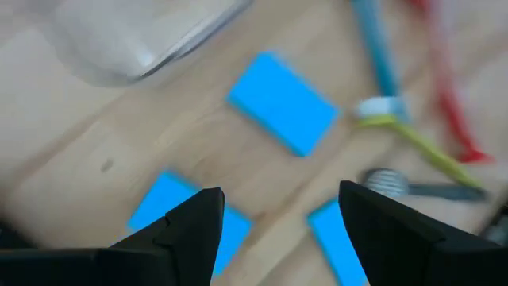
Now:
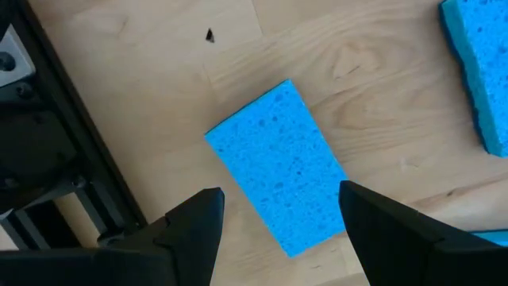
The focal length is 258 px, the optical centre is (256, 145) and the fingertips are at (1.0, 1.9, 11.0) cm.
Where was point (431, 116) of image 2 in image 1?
[257, 152]
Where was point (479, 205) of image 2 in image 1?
[319, 188]
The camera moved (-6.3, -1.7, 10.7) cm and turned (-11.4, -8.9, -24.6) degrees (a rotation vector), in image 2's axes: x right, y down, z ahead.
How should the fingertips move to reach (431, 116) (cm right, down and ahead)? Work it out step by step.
Same point in image 1: (257, 152)
Lens distortion: small
Without the rotation = (257, 152) rotated by (11.4, 8.9, 24.6) degrees = (305, 110)
Parallax in x = 305 - 431 = -126 px
Pixels from centre = 305 - 256 = 49 px
Depth = (focal length · move right - pixels from centre · move ahead) / parallax = (258 · (-6.3) - 49 · 10.7) / (-126) = (-1625.4 - 524.3) / (-126) = -2149.7 / (-126) = 17.1 cm
Right of the camera ≈ 11.8 cm
Down from the camera ≈ -2.0 cm
Offset = (right, down, depth) - fingertips = (11.8, -2.0, 17.1) - (1.0, 1.9, 11.0) = (10.8, -3.9, 6.1) cm
Would the fingertips close on that exact spot? no
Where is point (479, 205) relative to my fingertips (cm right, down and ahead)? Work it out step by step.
Same point in image 1: (319, 188)
Lens distortion: small
Without the rotation = (319, 188) rotated by (11.4, 8.9, 24.6) degrees = (347, 170)
Parallax in x = 347 - 479 = -132 px
Pixels from centre = 347 - 256 = 91 px
Depth = (focal length · move right - pixels from centre · move ahead) / parallax = (258 · (-6.3) - 91 · 10.7) / (-132) = (-1625.4 - 973.7) / (-132) = -2599.1 / (-132) = 19.7 cm
Right of the camera ≈ 17.4 cm
Down from the camera ≈ 4.6 cm
Offset = (right, down, depth) - fingertips = (17.4, 4.6, 19.7) - (1.0, 1.9, 11.0) = (16.4, 2.7, 8.7) cm
Would the fingertips close on that exact spot? no
